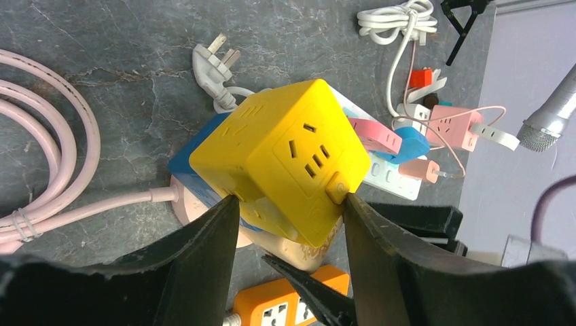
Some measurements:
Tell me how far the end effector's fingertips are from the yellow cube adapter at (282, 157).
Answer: 1.4 in.
